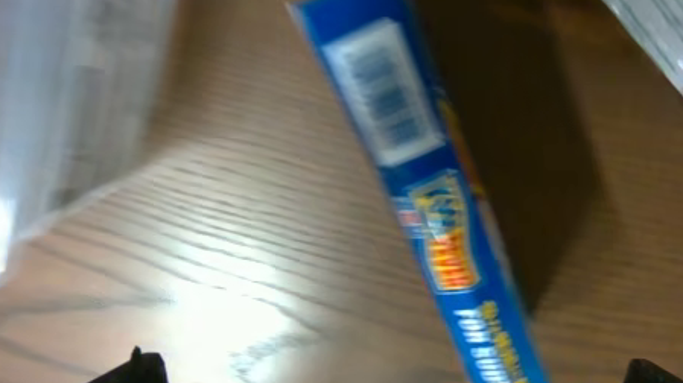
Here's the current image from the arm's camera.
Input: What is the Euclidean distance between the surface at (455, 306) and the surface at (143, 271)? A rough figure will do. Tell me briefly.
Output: Best guess: 18cm.
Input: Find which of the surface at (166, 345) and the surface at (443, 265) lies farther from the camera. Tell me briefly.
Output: The surface at (166, 345), I'd say.
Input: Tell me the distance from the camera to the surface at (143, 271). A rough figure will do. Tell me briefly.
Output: Around 26cm.
